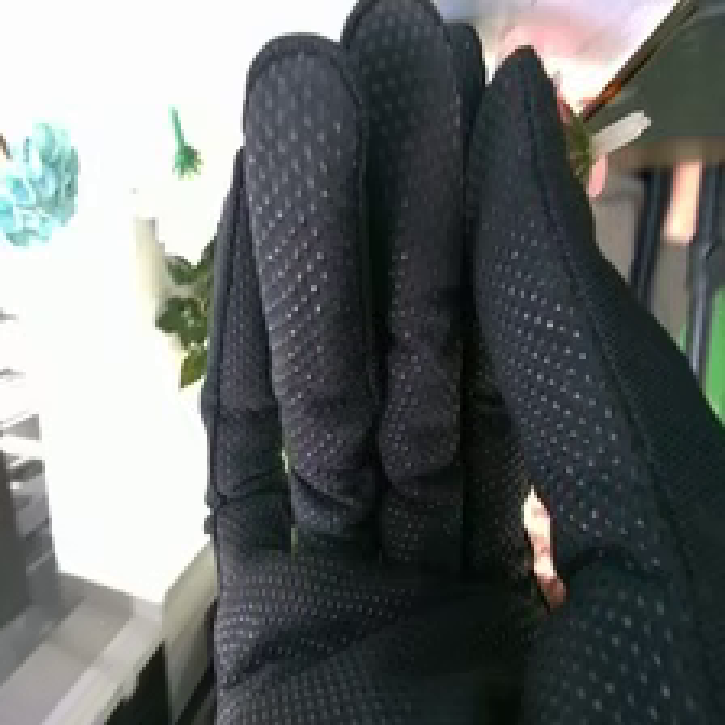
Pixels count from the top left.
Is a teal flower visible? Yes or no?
Yes
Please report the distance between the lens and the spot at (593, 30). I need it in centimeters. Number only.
11.0
